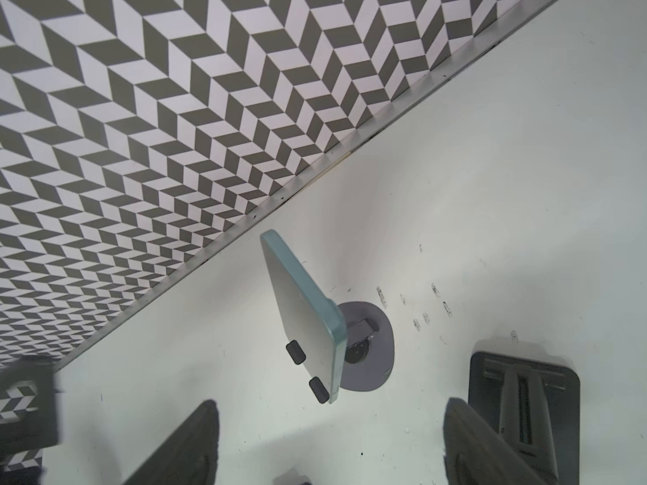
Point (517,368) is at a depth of 199 millimetres.
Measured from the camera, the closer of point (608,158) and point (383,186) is point (608,158).
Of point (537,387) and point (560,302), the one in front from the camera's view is point (537,387).
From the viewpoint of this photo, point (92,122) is 256 millimetres away.
